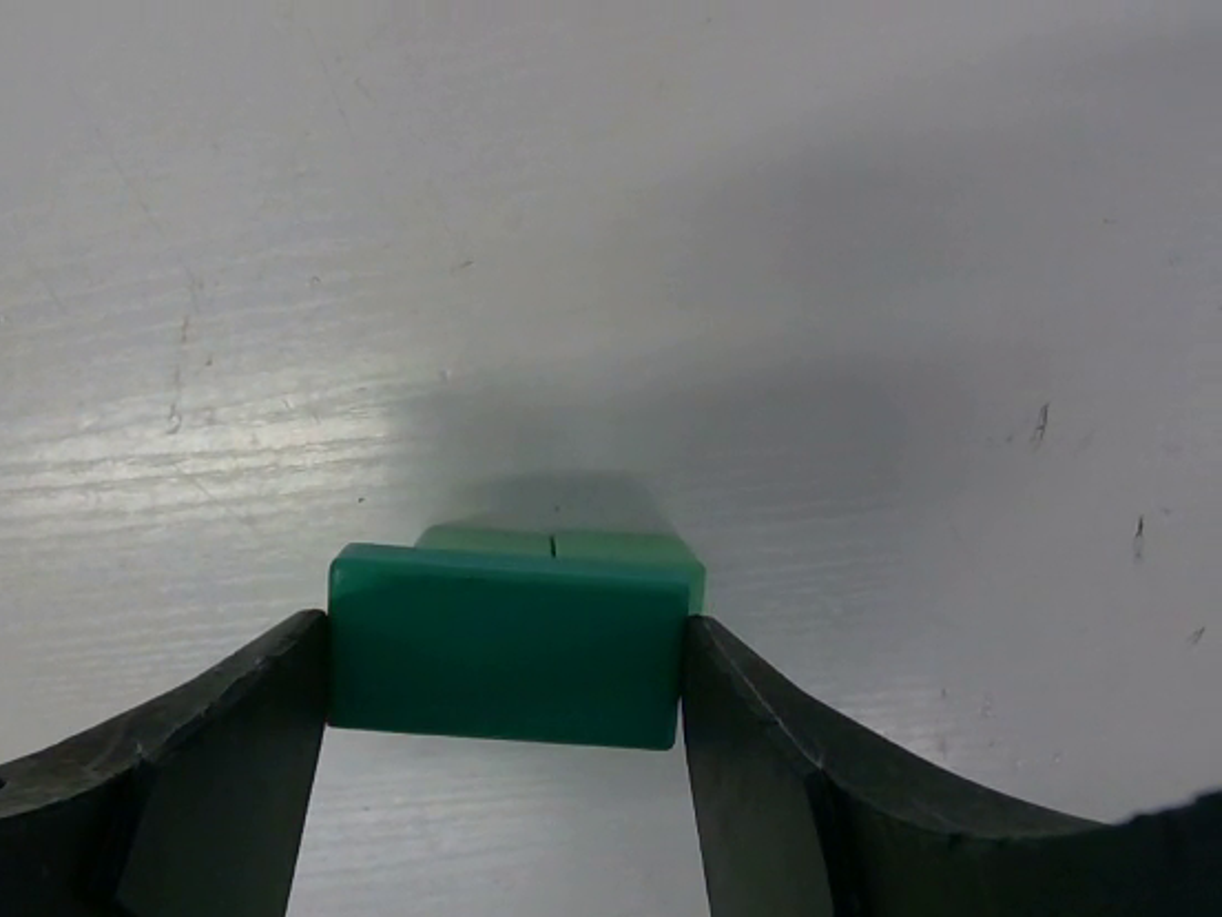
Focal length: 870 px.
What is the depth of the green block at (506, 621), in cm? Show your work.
Actual span ≈ 3.1 cm
Edge pixels: (499, 736), (511, 555)
Span in pixels = √((511 − 499)² + (736 − 555)²) = 181 px
Distance = focal length × actual span ÷ span in pixels = 870 × 3.1 ÷ 181 = 14.9 cm
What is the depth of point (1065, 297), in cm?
19.0
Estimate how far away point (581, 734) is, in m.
0.149
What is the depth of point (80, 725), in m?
0.206
